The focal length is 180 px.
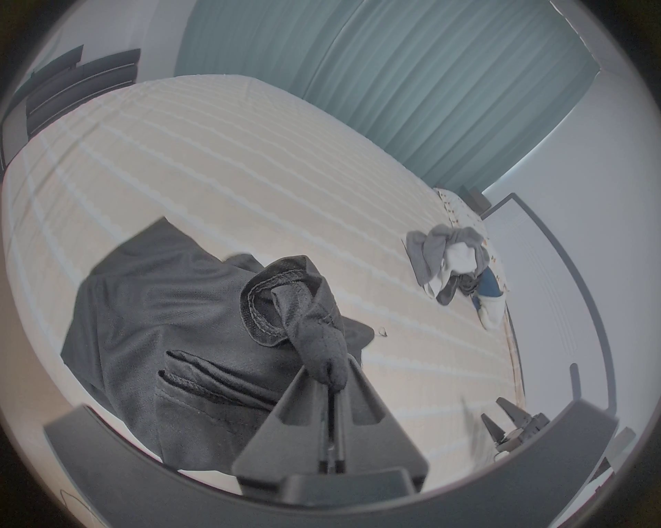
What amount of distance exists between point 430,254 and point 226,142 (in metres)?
0.528

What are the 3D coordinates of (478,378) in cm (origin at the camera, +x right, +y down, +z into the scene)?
(38.8, 30.1, 32.9)

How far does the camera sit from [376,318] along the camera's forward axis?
272mm

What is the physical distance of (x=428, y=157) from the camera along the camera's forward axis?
1.220 m

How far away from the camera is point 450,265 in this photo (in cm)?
35.7

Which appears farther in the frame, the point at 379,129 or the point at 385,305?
the point at 379,129

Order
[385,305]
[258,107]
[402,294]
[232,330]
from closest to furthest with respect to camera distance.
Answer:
1. [232,330]
2. [385,305]
3. [402,294]
4. [258,107]

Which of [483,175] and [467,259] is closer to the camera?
[467,259]

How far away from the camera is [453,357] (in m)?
0.320

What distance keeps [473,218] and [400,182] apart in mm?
618

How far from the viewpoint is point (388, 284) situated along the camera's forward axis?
1.073 feet

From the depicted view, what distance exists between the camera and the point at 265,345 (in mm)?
144

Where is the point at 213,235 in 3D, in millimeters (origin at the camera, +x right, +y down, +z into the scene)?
(-153, -37, 208)

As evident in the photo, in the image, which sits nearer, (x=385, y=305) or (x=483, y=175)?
(x=385, y=305)

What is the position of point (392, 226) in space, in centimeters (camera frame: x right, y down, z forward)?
(16.7, -10.0, 45.7)

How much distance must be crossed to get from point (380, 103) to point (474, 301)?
4.686 ft

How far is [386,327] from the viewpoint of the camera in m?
0.274

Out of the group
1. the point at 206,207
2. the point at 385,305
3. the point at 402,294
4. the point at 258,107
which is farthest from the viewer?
the point at 258,107

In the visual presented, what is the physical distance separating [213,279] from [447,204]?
1.222m

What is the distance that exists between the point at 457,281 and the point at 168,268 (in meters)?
0.530

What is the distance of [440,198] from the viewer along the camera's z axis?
1.033 metres

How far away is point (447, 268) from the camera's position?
362mm

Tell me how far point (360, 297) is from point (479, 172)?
5.646 ft
